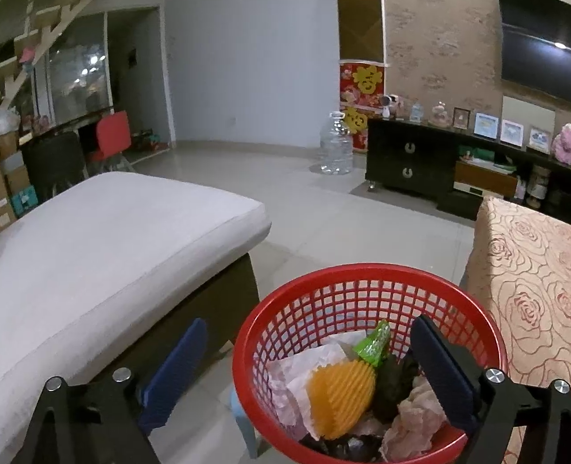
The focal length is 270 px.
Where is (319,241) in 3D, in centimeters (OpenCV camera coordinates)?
(14.3, 4.2, 116.4)

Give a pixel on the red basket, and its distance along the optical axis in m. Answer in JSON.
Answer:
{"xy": [491, 341], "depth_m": 0.157}

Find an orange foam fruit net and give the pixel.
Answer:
(340, 399)

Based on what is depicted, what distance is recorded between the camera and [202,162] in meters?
2.450

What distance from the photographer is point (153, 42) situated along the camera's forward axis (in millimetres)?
2743

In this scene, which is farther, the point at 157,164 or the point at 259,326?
the point at 157,164

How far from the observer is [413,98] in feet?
4.965

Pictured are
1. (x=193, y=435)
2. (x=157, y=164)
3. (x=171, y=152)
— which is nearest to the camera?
(x=193, y=435)

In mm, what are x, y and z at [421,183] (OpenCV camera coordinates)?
(722, -271, 1330)

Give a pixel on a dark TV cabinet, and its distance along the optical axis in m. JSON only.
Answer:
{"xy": [422, 168], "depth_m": 1.292}

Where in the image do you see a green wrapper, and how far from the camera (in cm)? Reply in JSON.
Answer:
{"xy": [373, 343], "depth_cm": 24.7}

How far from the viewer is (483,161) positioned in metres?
1.120

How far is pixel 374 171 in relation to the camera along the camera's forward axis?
1.466 m

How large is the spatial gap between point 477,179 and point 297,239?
999mm

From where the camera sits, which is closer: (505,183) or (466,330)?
(466,330)

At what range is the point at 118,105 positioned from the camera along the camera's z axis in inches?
154.13

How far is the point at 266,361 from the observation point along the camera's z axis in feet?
0.716

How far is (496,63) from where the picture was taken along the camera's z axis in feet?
3.418

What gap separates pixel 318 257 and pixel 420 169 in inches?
29.94

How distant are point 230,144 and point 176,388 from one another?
2892mm

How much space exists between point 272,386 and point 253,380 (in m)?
0.047

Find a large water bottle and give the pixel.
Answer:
(336,146)

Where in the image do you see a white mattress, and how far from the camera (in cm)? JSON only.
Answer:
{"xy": [85, 253], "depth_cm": 38.2}
